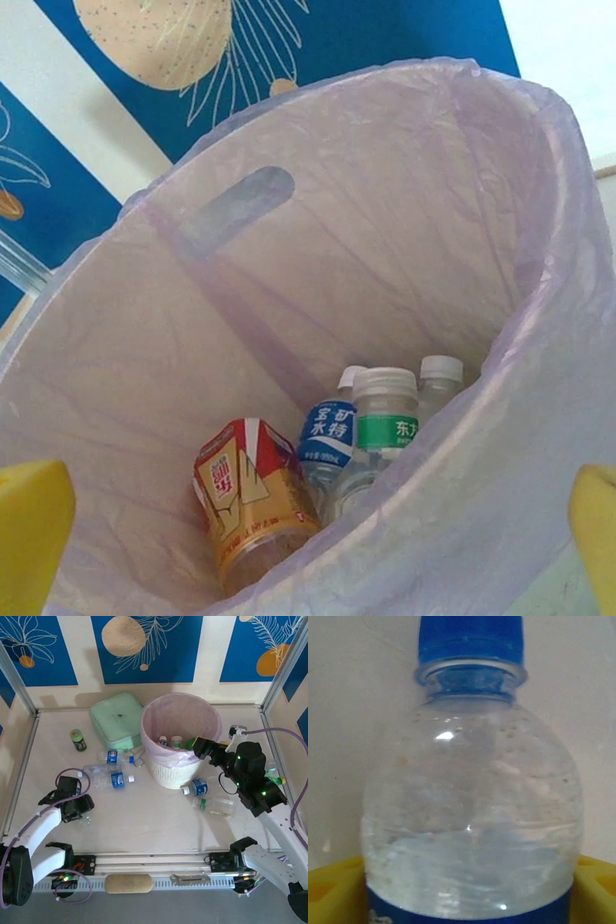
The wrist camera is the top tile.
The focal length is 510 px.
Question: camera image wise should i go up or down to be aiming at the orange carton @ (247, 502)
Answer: Down

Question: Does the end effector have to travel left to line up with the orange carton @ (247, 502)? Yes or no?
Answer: Yes

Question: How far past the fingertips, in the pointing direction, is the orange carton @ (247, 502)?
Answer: 0.119 meters

